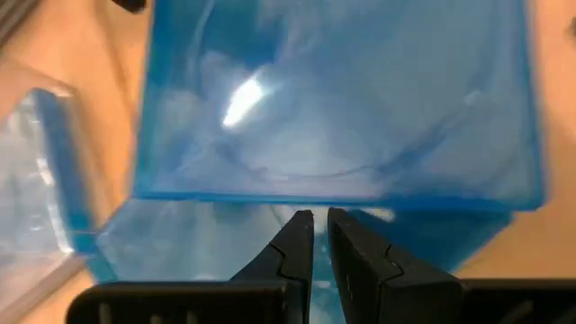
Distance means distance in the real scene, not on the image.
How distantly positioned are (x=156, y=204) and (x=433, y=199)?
132 millimetres

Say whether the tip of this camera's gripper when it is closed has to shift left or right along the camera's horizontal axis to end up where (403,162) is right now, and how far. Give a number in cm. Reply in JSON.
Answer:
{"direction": "right", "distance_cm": 3.4}

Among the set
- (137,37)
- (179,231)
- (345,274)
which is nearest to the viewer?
(345,274)

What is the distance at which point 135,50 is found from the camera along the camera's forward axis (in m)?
0.208

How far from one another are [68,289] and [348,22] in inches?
9.46

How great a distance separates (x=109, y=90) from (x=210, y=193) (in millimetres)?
136

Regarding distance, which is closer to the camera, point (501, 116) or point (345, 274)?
point (345, 274)

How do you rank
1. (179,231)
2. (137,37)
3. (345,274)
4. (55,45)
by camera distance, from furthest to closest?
(55,45) > (137,37) > (179,231) > (345,274)

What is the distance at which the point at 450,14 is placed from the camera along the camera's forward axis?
0.409 feet

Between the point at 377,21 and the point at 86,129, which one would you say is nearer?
the point at 377,21

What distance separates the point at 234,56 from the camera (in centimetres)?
15.3

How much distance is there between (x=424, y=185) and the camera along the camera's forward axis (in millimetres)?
112

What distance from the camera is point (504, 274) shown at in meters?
0.107

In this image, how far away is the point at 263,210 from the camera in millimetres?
130

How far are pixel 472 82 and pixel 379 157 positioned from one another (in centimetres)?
4.9

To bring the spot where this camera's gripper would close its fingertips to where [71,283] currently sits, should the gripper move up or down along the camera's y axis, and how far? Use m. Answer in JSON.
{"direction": "down", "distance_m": 0.061}

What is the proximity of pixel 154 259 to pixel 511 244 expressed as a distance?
160mm

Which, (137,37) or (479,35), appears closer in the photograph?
(479,35)

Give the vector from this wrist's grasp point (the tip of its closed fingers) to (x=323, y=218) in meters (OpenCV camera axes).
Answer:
(0.003, 0.002, 0.007)

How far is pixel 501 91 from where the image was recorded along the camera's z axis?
0.114 metres

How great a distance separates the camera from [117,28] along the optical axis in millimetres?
220

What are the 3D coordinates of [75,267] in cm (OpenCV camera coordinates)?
(-14.6, 6.9, 19.5)

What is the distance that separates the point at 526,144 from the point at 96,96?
0.262 m

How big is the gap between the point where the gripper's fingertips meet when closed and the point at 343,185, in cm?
1.7

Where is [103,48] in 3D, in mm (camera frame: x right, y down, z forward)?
(-144, -91, 223)

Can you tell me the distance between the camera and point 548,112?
0.109 metres

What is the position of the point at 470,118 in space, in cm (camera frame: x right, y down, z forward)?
(7.1, -1.8, 11.4)
